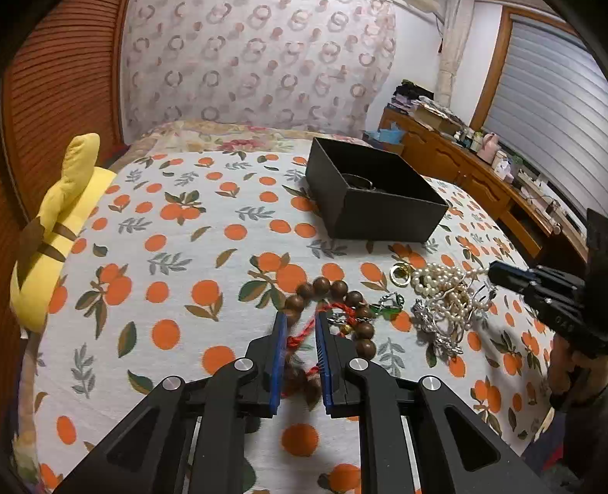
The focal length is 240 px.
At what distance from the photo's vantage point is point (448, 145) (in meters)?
1.370

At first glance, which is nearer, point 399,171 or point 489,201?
point 399,171

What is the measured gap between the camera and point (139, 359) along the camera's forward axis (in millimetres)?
109

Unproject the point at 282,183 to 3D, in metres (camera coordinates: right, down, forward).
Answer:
(-0.027, -0.078, 0.282)

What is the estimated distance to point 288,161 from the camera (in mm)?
334

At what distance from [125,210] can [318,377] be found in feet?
0.795

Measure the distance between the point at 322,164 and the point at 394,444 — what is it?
0.242m

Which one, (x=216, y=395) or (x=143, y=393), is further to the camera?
(x=143, y=393)

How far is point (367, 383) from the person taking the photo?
0.218 feet

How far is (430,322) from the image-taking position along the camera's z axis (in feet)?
0.543

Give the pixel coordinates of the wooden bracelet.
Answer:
(337,300)

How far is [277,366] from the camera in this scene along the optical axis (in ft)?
0.258

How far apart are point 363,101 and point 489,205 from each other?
4.717ft

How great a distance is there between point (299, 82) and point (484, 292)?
2.068 meters

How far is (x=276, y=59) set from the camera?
1.477 meters

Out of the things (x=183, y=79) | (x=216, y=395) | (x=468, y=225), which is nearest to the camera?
(x=216, y=395)

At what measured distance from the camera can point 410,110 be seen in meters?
1.713

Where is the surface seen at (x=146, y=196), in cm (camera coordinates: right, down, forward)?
(-17.6, -5.9, 22.0)
